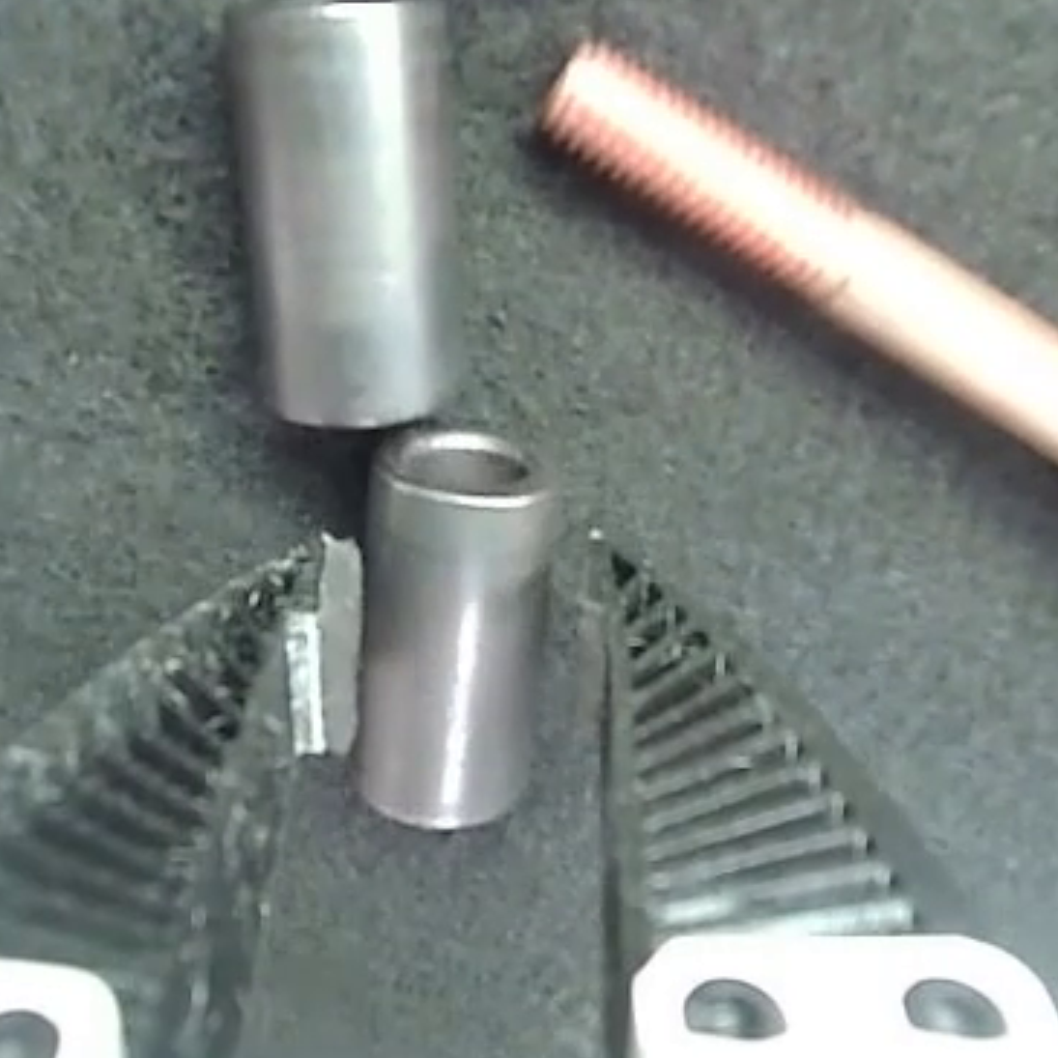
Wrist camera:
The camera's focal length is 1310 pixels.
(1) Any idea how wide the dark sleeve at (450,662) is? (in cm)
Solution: around 1.6 cm
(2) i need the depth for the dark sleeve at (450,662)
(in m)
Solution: around 0.118 m
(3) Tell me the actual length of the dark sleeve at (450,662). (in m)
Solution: around 0.038 m
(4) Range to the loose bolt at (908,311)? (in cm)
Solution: around 11.9 cm
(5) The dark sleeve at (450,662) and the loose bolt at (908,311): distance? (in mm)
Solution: around 52 mm
